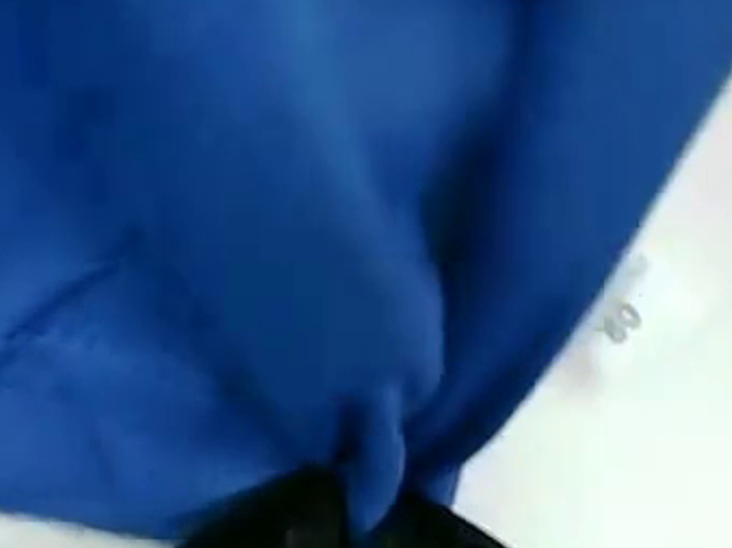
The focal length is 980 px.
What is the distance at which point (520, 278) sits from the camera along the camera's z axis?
0.368ft

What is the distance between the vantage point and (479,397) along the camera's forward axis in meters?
0.120

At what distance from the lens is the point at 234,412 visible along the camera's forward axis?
116 millimetres

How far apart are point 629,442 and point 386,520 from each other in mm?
36

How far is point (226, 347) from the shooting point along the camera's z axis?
4.38 inches

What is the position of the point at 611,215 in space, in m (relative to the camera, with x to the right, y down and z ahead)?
(0.028, -0.007, 0.111)

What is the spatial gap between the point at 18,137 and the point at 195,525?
0.051 meters

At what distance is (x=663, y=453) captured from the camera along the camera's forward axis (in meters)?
0.135

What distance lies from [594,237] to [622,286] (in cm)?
1.1

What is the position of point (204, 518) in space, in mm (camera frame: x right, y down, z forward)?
(-20, 30, 120)

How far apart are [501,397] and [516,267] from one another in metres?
0.018

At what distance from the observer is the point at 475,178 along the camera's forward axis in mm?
109

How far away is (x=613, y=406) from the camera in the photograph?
0.128 m

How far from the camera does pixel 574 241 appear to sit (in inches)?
4.38

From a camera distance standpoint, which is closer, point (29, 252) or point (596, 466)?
point (29, 252)

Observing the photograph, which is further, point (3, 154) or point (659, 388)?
point (659, 388)

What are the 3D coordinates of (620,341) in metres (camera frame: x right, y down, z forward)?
(0.032, 0.008, 0.123)

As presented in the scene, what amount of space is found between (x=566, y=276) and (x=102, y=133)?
53mm

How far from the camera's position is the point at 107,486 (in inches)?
4.53
